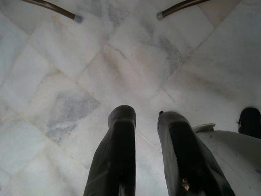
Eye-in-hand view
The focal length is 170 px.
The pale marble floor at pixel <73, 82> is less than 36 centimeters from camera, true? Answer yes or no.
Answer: No
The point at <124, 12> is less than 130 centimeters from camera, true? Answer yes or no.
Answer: Yes
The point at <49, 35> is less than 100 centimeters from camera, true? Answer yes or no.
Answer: Yes
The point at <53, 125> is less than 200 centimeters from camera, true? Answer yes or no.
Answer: Yes
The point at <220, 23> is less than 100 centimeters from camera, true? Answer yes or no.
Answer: Yes
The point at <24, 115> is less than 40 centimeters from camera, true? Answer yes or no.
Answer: No
